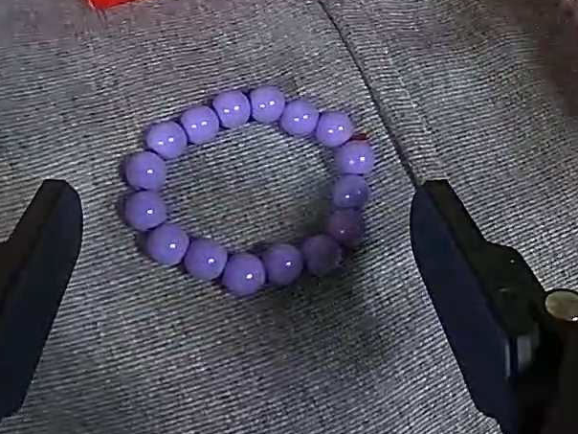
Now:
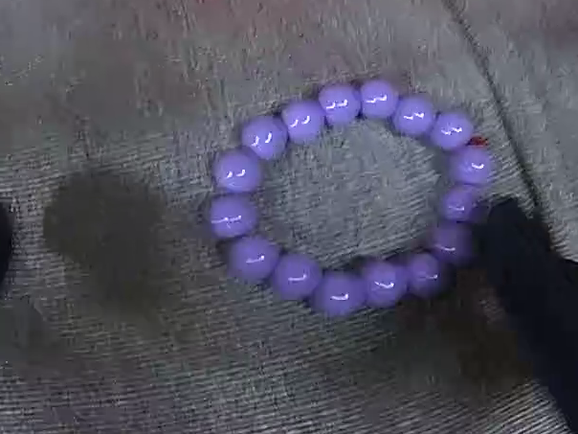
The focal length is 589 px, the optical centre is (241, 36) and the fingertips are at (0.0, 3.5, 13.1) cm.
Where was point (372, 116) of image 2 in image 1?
[262, 118]
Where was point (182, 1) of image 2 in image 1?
[87, 23]
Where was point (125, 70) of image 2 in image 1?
[40, 87]
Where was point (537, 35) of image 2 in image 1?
[410, 40]
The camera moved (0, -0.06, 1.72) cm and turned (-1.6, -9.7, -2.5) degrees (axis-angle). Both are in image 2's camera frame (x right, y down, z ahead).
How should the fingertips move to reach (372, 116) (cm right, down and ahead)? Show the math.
In image 1: (262, 118)
Lens distortion: too large to triangulate
Estimated depth ≈ 12.9 cm
Right of the camera = (x - centre x) × depth / focal length = (372 - 241) × 12.9 / 589 = 2.9 cm
Down from the camera = (y - centre y) × depth / focal length = (116 - 36) × 12.9 / 589 = 1.8 cm
Offset = (right, down, depth) - fingertips = (2.9, 1.8, 12.9) - (0.0, 3.5, 13.1) = (2.9, -1.7, -0.2) cm
Would the fingertips close on that exact spot? maybe
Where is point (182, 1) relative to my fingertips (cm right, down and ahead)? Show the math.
In image 1: (87, 23)
Lens distortion: small
Without the rotation = (87, 23) rotated by (1.6, 9.7, 2.5) degrees = (191, 3)
Disparity in x = 191 - 182 = 9 px, too small to triangulate
Estimated depth ≈ 15.4 cm
Right of the camera = (x - centre x) × depth / focal length = (182 - 241) × 15.4 / 589 = -1.5 cm
Down from the camera = (y - centre y) × depth / focal length = (1 - 36) × 15.4 / 589 = -0.9 cm
Offset = (right, down, depth) - fingertips = (-1.5, -0.9, 15.4) - (0.0, 3.5, 13.1) = (-1.5, -4.4, 2.3) cm
Would the fingertips close on that exact spot? no
